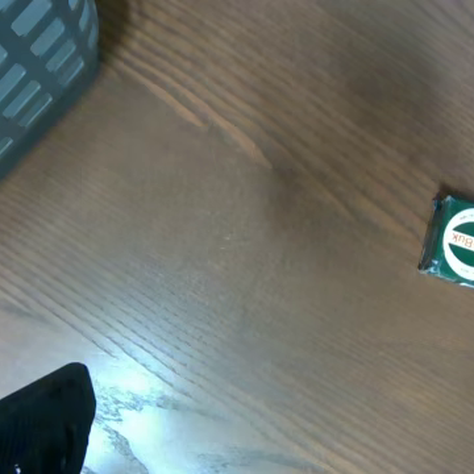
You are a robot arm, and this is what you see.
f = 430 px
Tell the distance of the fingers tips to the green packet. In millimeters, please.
The distance separating the green packet from the fingertips is 274 mm.
